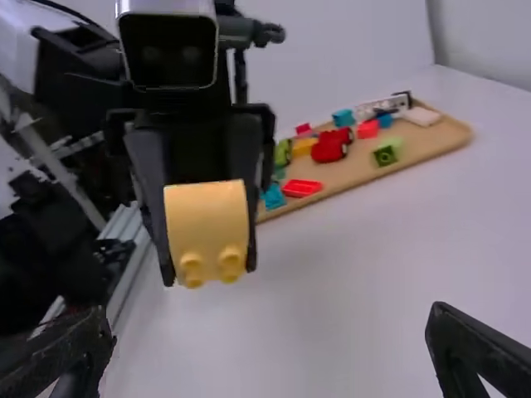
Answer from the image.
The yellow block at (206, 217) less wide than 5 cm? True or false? True.
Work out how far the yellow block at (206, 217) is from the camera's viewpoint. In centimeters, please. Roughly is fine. 12 cm.
